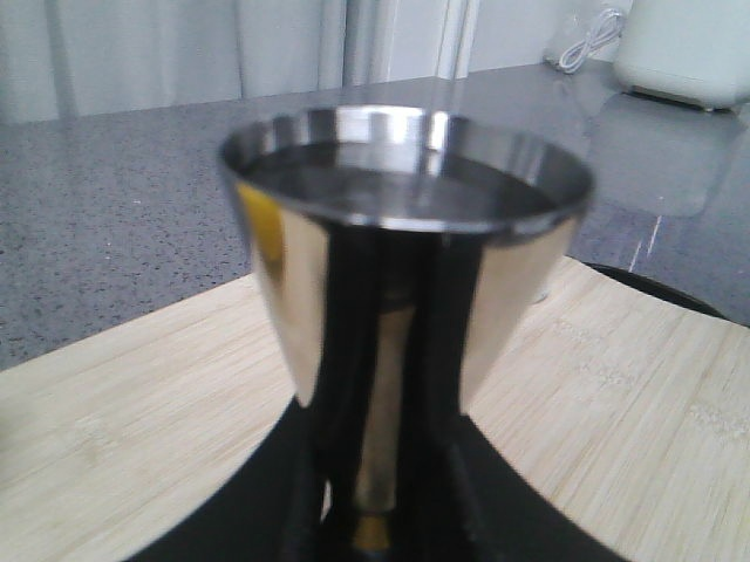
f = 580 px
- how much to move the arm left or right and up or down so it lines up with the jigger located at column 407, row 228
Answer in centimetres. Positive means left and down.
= [-0.3, -5.5]
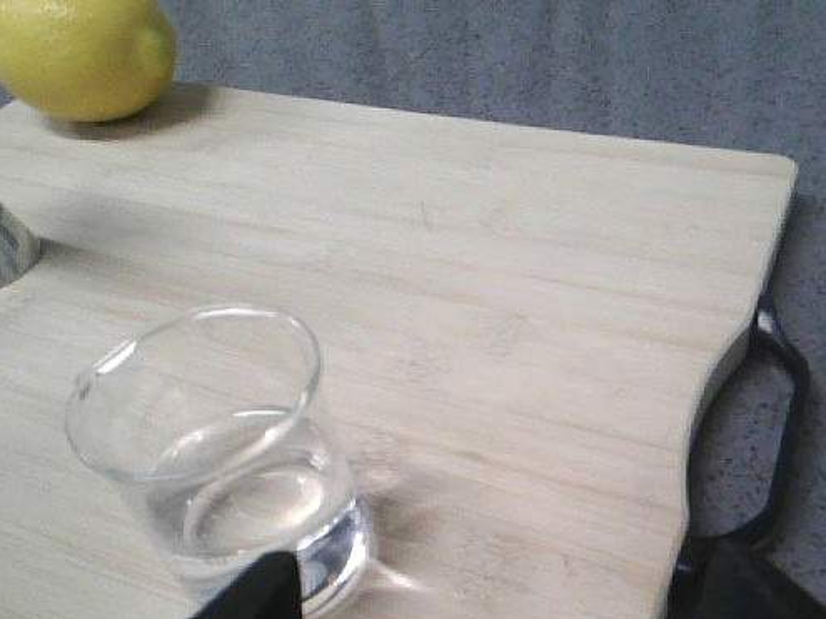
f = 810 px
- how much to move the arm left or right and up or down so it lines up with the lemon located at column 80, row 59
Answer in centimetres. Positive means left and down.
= [17.5, -7.6]
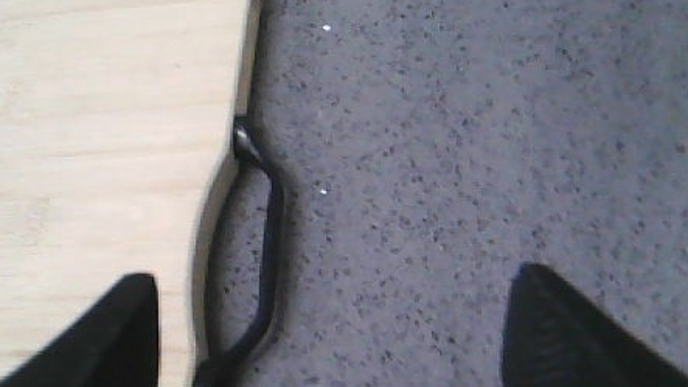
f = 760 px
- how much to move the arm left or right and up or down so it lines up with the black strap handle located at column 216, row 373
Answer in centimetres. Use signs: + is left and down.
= [3.8, 8.7]
